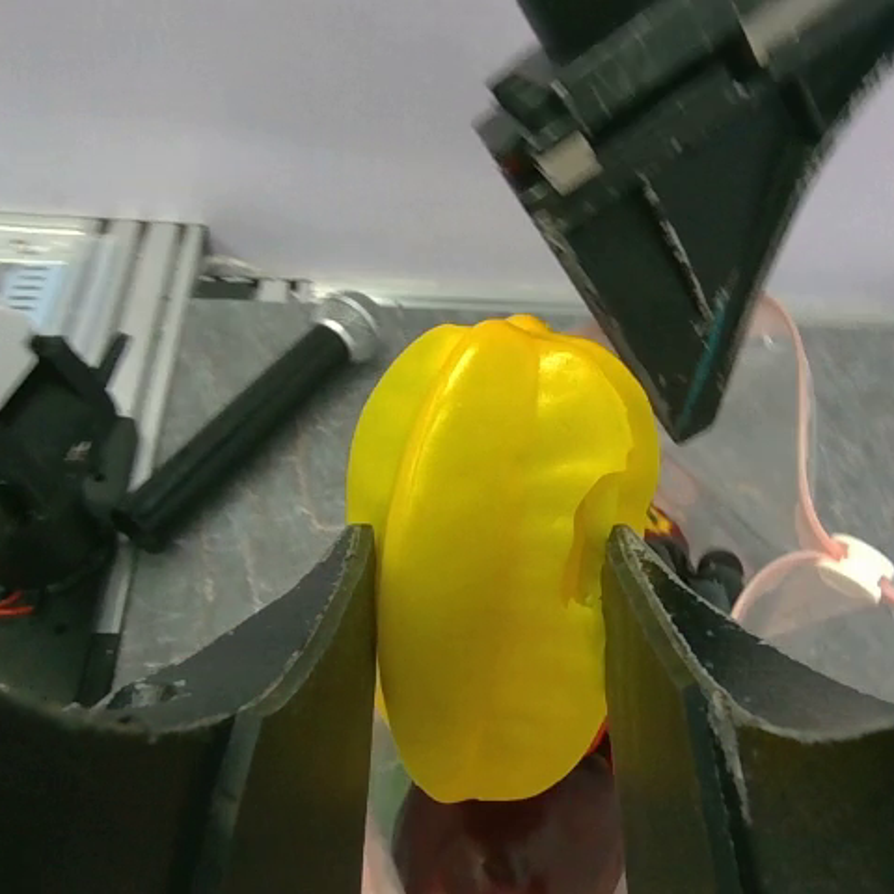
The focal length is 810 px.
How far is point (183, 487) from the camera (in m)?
0.472
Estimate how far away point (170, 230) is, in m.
0.650
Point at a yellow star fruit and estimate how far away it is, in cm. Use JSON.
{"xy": [505, 455], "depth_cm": 13.3}
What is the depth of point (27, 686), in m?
0.404
